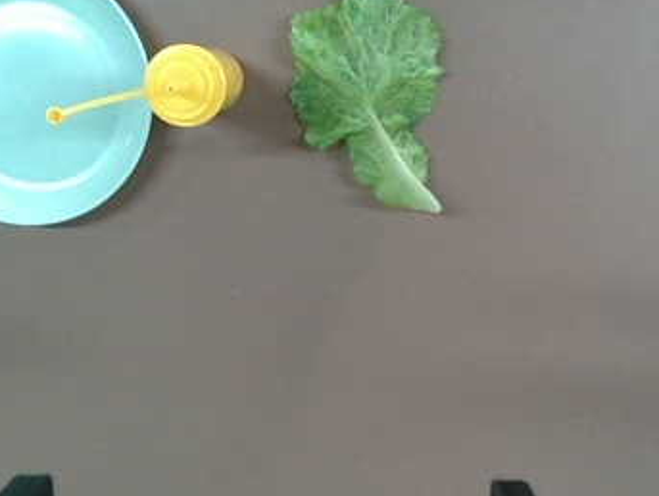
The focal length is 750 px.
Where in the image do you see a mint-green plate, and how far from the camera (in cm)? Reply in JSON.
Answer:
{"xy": [16, 89], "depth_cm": 56.3}

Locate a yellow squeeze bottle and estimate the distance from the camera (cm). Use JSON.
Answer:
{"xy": [191, 81], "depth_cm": 41.7}

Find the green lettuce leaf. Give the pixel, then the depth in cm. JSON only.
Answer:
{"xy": [366, 89], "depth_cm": 54.2}

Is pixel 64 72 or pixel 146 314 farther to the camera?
pixel 146 314

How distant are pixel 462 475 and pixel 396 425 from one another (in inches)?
2.82

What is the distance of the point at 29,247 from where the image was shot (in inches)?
23.48

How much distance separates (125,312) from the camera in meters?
0.606

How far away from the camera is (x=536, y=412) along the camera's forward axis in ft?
2.021

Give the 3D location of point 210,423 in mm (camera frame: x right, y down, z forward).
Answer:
(-100, 147, 626)

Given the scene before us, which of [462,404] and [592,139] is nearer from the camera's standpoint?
[592,139]

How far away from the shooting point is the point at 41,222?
571mm

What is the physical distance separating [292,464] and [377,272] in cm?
18.1

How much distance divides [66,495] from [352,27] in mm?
459

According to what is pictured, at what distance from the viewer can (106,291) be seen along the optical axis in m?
0.603

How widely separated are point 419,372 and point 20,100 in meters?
0.380

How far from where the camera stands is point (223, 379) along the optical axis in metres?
0.617

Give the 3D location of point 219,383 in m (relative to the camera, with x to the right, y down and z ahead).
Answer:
(-0.090, 0.112, 0.618)

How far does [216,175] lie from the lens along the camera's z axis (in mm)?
580

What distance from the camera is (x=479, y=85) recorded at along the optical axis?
560 millimetres
